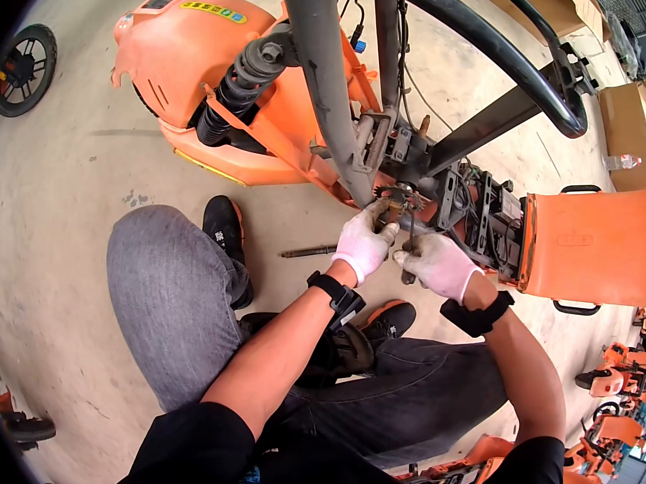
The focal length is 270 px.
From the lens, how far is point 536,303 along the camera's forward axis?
80.0 centimetres

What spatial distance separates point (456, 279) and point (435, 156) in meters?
0.211

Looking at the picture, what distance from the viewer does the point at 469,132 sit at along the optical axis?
0.313 m

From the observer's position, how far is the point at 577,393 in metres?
1.019

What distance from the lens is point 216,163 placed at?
0.367 m

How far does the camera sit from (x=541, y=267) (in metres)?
0.461

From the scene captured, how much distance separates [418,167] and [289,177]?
20.7 centimetres

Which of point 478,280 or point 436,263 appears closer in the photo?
point 478,280

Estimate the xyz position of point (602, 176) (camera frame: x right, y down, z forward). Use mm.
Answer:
(1624, -407, 887)

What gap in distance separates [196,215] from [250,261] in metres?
0.169

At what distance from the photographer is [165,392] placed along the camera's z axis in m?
0.212

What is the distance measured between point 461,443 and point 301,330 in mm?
1101

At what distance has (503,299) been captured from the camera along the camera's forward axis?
25.6 centimetres

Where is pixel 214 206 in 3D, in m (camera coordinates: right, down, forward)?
(-0.238, -0.075, 0.549)

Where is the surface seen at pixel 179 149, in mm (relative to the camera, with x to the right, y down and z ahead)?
(-233, -143, 364)

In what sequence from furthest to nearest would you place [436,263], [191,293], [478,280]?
[436,263]
[478,280]
[191,293]

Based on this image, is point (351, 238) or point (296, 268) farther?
point (296, 268)

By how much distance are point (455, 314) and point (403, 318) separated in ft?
1.131

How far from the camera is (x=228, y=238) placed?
540 millimetres

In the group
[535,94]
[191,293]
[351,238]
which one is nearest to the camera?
[535,94]

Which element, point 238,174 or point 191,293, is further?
point 238,174

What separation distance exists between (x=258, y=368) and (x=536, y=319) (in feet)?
3.613

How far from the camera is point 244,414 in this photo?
0.225 metres
